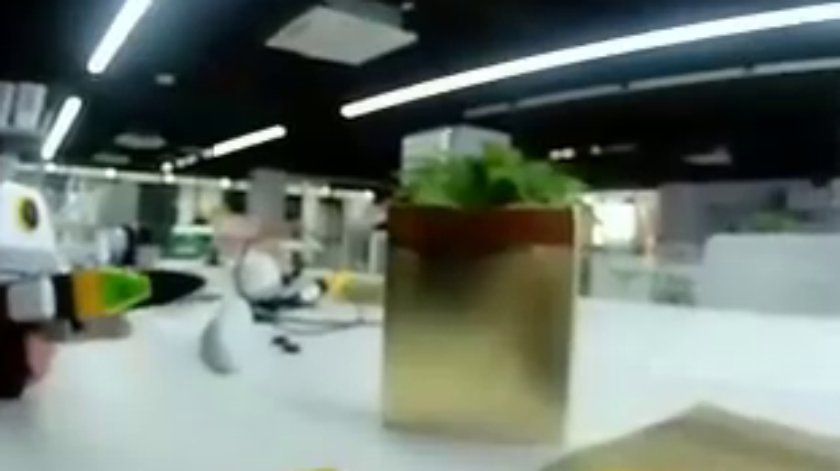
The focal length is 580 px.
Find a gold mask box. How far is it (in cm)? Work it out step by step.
Pixel: (483, 315)
Edge pixels: (383, 317), (572, 326)
Apparent span = √((572 - 383)² + (326 - 317)²) = 189 px
Real span ≈ 12.0 cm
Distance from the camera = focal length × real span / apparent span = 580 × 12.0 / 189 = 36.8 cm
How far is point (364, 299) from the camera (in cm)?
109.1
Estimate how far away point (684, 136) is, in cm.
533.2
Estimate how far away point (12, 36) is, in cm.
405.1
